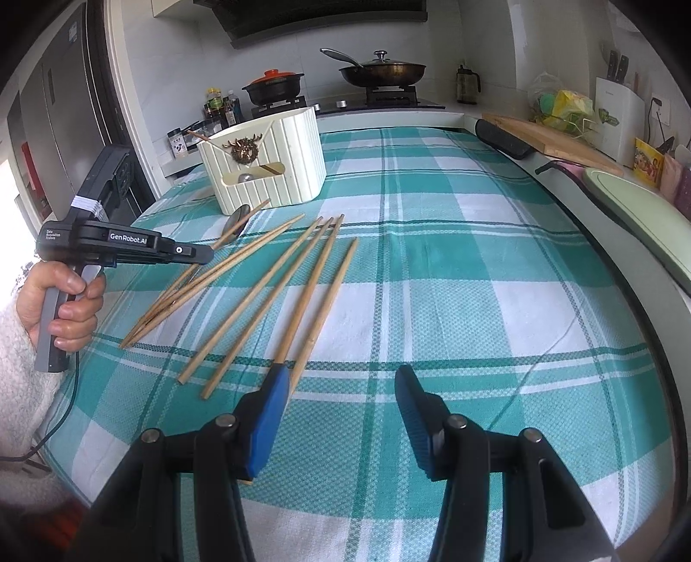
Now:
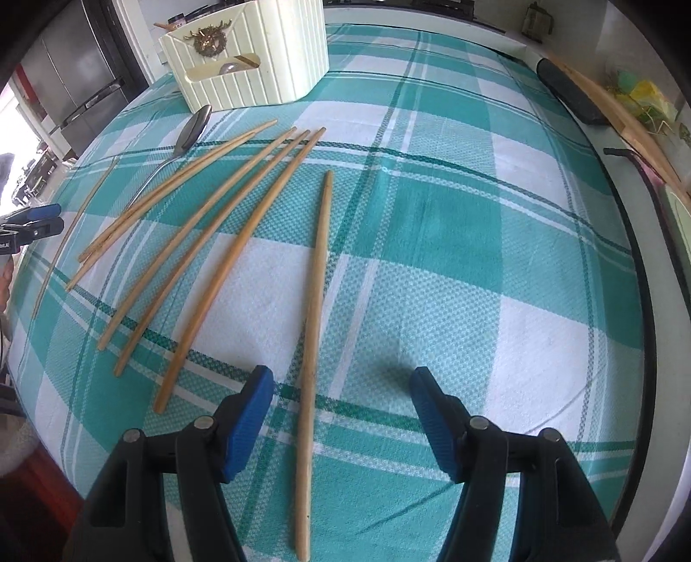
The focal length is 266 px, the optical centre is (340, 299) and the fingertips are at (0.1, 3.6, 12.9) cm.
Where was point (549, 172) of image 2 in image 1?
[501, 205]
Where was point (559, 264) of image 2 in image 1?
[523, 255]
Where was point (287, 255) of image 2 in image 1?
[347, 289]
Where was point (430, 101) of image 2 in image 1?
[407, 184]
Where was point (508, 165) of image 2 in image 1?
[471, 210]
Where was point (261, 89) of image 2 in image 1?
[285, 192]
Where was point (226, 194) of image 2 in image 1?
[284, 263]
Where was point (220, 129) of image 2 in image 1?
[259, 224]
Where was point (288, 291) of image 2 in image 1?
[355, 309]
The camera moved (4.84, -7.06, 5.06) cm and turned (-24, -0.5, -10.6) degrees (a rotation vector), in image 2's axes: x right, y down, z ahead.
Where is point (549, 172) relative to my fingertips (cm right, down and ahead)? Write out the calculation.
Same point in image 1: (501, 205)
Lens distortion: too large to triangulate
Depth ≈ 16.8 cm
Right of the camera ≈ 19.4 cm
Down from the camera ≈ -11.8 cm
Offset = (right, down, depth) - fingertips = (19.4, -11.8, 16.8) - (0.1, 3.6, 12.9) = (19.3, -15.4, 3.9) cm
Between the fingers? no
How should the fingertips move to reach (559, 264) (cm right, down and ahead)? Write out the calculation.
Same point in image 1: (523, 255)
Lens distortion: significant, but it mostly cancels in the depth
Corrected for the turn = (523, 255) rotated by (24, 0.5, 10.6) degrees = (571, 168)
Shift in y = 168 - 264 = -96 px
Pixels from centre = 168 - 299 = -131 px
Depth = (focal length · move down - pixels from centre · move ahead) / shift = (266 · (-7.06) - (-131) · 5.06) / (-96) = (-1877.96 - (-662.86)) / (-96) = -1215.1 / (-96) = 12.7 cm
Right of the camera ≈ 14.1 cm
Down from the camera ≈ -2.2 cm
Offset = (right, down, depth) - fingertips = (14.1, -2.2, 12.7) - (0.1, 3.6, 12.9) = (14.0, -5.8, -0.2) cm
Between the fingers? no
